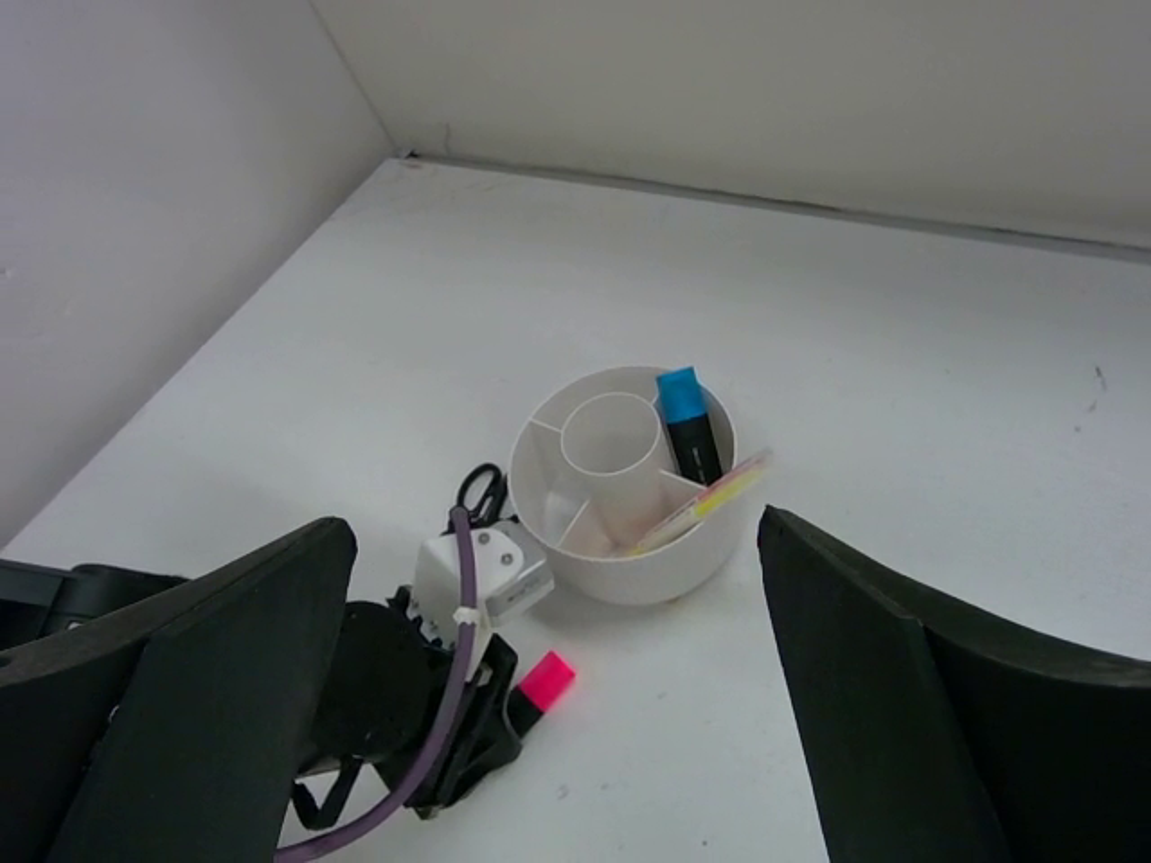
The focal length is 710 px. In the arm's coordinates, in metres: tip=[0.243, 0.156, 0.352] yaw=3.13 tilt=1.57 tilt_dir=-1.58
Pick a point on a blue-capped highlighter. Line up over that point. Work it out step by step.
Blue-capped highlighter: pixel (684, 416)
Where the gripper would land: (729, 835)
Gap right in the picture ≈ 0.012 m (measured parallel to the ground, though from here the point appears left of the landing spot)
Gap up in the picture ≈ 0.221 m
Picture right, in the arm's axes = (cos(yaw), sin(yaw)) = (cos(3.13), sin(3.13)) = (-1.000, 0.012)
Picture up, in the arm's axes = (-sin(yaw), cos(yaw)) = (-0.012, -1.000)
Move = gap right · picture right + gap up · picture up = 0.012 · (-1.000, 0.012) + 0.221 · (-0.012, -1.000) = (-0.015, -0.221) m
Goal = tip + move = (0.243, 0.156) + (-0.015, -0.221) = (0.228, -0.065) m
Length of the move = √((-0.015)² + (-0.221)²) = 0.222 m
Already lined up (within 0.02 m)? 0.222 ≥ 0.02, so no
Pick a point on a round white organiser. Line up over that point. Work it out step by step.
Round white organiser: pixel (619, 572)
Where the gripper would land: (729, 835)
Gap right in the picture ≈ -0.038 m
Gap up in the picture ≈ 0.127 m
Picture right, in the arm's axes = (cos(yaw), sin(yaw)) = (cos(3.13), sin(3.13)) = (-1.000, 0.012)
Picture up, in the arm's axes = (-sin(yaw), cos(yaw)) = (-0.012, -1.000)
Move = gap right · picture right + gap up · picture up = -0.038 · (-1.000, 0.012) + 0.127 · (-0.012, -1.000) = (0.036, -0.127) m
Goal = tip + move = (0.243, 0.156) + (0.036, -0.127) = (0.279, 0.029) m
Length of the move = √(0.036² + (-0.127)²) = 0.132 m
Already lined up (within 0.02 m)? 0.132 ≥ 0.02, so no
